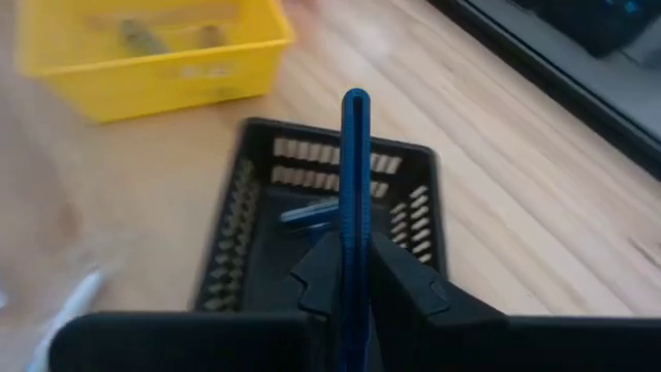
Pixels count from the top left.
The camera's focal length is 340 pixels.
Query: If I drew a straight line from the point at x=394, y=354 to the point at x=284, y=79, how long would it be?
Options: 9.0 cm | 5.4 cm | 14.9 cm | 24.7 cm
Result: 24.7 cm
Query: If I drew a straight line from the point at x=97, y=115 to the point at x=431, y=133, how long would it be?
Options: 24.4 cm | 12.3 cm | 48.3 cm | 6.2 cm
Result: 24.4 cm
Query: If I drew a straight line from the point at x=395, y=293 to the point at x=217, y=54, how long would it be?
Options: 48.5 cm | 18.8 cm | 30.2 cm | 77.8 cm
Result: 18.8 cm
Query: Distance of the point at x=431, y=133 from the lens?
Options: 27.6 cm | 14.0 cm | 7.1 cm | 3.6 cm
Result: 27.6 cm
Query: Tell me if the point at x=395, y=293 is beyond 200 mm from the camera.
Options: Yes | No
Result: No
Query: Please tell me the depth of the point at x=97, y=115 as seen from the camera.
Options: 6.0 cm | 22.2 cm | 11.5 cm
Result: 22.2 cm
